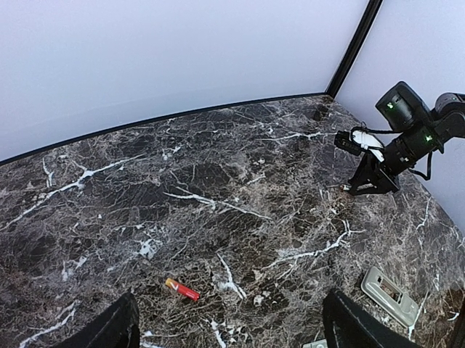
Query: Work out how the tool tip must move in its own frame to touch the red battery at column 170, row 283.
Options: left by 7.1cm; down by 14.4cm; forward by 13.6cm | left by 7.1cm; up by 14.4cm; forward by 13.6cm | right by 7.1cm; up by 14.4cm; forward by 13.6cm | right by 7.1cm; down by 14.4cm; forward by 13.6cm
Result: left by 7.1cm; down by 14.4cm; forward by 13.6cm
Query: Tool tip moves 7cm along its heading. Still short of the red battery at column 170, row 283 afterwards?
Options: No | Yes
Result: Yes
